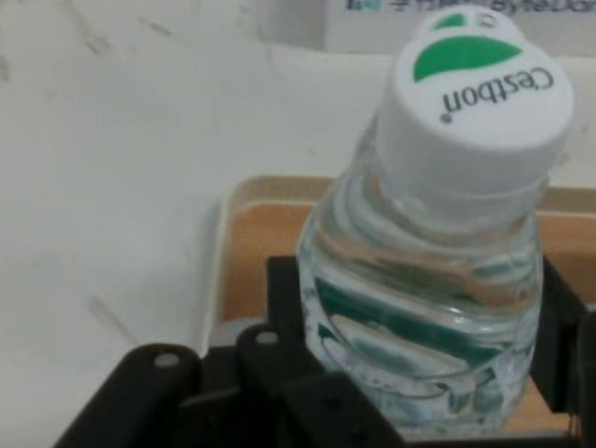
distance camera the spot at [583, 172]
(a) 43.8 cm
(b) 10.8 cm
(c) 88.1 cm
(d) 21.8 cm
a
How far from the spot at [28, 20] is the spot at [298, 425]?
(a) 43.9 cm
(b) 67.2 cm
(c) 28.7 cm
a
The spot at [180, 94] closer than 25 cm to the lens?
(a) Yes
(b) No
b
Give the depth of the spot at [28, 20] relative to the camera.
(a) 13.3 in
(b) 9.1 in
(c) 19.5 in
c
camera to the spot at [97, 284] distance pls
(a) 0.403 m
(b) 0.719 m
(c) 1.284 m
a
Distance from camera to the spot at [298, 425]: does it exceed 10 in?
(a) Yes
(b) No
b
